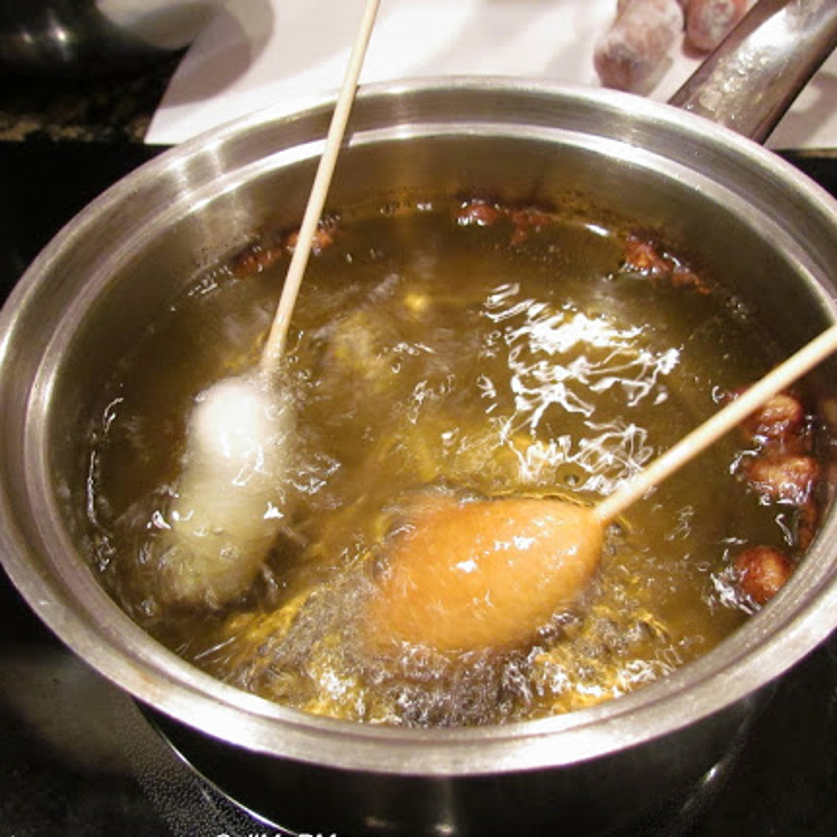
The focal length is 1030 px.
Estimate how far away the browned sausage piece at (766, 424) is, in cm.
27.2
